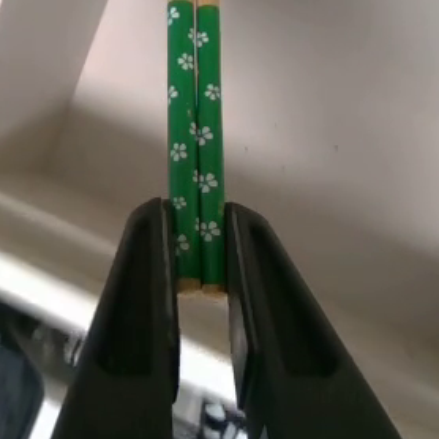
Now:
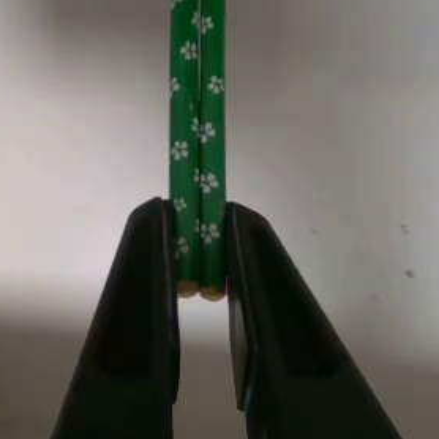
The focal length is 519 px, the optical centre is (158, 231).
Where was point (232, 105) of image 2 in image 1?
[270, 26]
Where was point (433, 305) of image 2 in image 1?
[341, 171]
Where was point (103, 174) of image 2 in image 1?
hidden
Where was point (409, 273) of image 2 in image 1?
[333, 148]
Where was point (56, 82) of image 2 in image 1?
out of view
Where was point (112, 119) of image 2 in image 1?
hidden
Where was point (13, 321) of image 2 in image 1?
[105, 118]
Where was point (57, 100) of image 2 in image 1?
out of view
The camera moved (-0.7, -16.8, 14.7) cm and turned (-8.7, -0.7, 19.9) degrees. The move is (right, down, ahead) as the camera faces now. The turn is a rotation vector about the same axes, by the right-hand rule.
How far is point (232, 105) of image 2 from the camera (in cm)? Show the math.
Same point in image 1: (270, 26)
Lens distortion: small
Without the rotation = (270, 26) rotated by (8.7, 0.7, -19.9) degrees = (189, -101)
Shift in y = -101 - 105 = -206 px
Pixels from centre = -101 - 231 = -332 px
Depth = (focal length * move down - pixels from centre * move ahead) / shift = (519 * (-16.8) - (-332) * 14.7) / (-206) = (-8719.2 - (-4880.4)) / (-206) = -3838.8 / (-206) = 18.6 cm
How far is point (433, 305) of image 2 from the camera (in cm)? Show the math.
Same point in image 1: (341, 171)
Lens distortion: small
Without the rotation = (341, 171) rotated by (8.7, 0.7, -19.9) degrees = (309, 27)
Shift in y = 27 - 305 = -278 px
Pixels from centre = 27 - 231 = -204 px
Depth = (focal length * move down - pixels from centre * move ahead) / shift = (519 * (-16.8) - (-204) * 14.7) / (-278) = (-8719.2 - (-2998.8)) / (-278) = -5720.4 / (-278) = 20.6 cm
